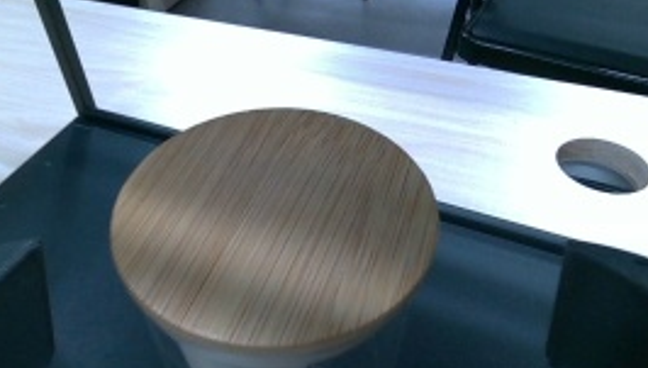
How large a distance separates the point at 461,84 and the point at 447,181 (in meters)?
0.108

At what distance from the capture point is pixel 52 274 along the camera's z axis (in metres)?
0.246

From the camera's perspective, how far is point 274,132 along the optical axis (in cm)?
12.6

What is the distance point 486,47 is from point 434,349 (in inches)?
31.83

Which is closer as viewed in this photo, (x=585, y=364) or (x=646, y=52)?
(x=585, y=364)

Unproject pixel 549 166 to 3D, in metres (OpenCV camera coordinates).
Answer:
(0.131, -0.009, 0.334)

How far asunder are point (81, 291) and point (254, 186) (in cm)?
17.1

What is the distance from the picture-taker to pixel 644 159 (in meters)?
0.342

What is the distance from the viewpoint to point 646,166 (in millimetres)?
338

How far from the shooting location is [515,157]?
340 millimetres

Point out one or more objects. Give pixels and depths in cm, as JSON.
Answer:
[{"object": "lid", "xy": [276, 225], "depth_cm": 10.5}, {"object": "jar", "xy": [278, 298], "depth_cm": 9.2}]

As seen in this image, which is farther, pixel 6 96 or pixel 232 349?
pixel 6 96

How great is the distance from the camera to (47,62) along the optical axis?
41.9cm

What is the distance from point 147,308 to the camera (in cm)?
9.1

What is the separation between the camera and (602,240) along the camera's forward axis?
11.52 inches

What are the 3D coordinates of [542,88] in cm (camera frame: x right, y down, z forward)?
(14.9, -6.5, 39.7)

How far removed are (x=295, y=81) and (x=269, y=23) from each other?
148.2cm
